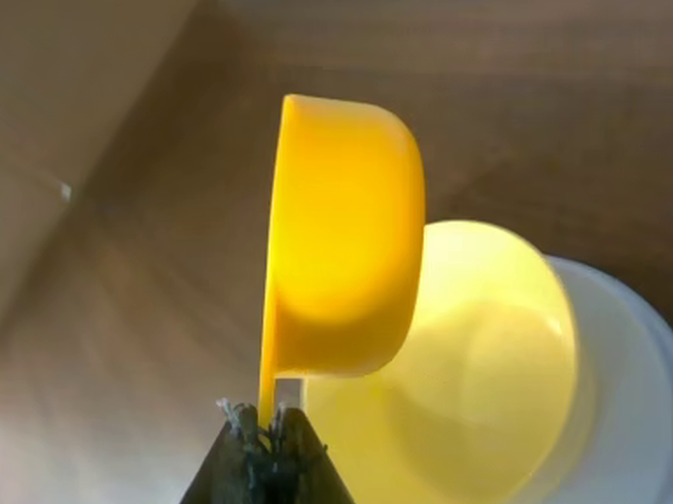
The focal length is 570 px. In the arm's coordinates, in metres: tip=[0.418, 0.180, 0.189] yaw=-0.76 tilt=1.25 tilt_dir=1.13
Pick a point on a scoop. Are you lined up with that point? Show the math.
Scoop: at (344, 238)
Going straight down, the gripper lands: below the image
Error right in the image ≈ 0.019 m
Error up in the image ≈ 0.029 m
Image right, in the arm's axes = (cos(yaw), sin(yaw)) = (cos(-0.76), sin(-0.76)) = (0.725, -0.689)
Image up, in the arm's axes = (-sin(yaw), cos(yaw)) = (0.689, 0.725)
Move = error right × image right + error up × image up = 0.019 × (0.725, -0.689) + 0.029 × (0.689, 0.725) = (0.034, 0.008) m
New position = tip + move = (0.418, 0.180) + (0.034, 0.008) = (0.452, 0.188) m
Length of the move = √(0.034² + 0.008²) = 0.035 m
Lined up (within 0.02 m)? 0.035 ≥ 0.02, so no
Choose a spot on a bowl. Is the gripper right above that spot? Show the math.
Bowl: at (480, 370)
Going straight down, the gripper lands: below the image
Error right in the image ≈ -0.026 m
Error up in the image ≈ 0.076 m
Image right, in the arm's axes = (cos(yaw), sin(yaw)) = (cos(-0.76), sin(-0.76)) = (0.725, -0.689)
Image up, in the arm's axes = (-sin(yaw), cos(yaw)) = (0.689, 0.725)
Move = error right × image right + error up × image up = -0.026 × (0.725, -0.689) + 0.076 × (0.689, 0.725) = (0.034, 0.073) m
New position = tip + move = (0.418, 0.180) + (0.034, 0.073) = (0.452, 0.253) m
Length of the move = √(0.034² + 0.073²) = 0.081 m
Lined up (within 0.02 m)? 0.081 ≥ 0.02, so no
